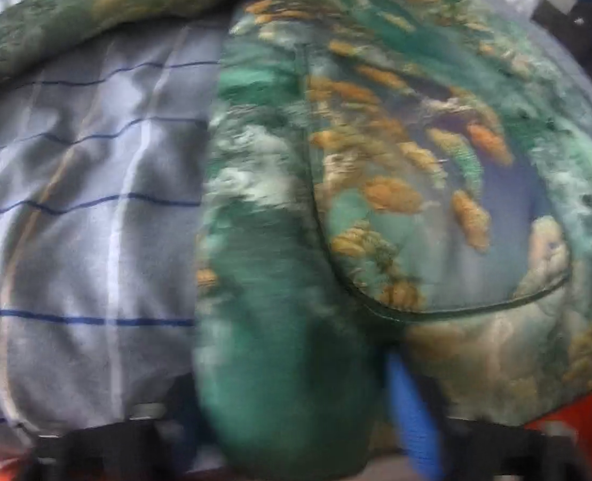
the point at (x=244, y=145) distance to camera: 11 centimetres
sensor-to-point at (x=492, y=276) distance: 10 centimetres
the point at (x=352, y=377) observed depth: 9 centimetres
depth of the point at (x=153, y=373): 10 centimetres
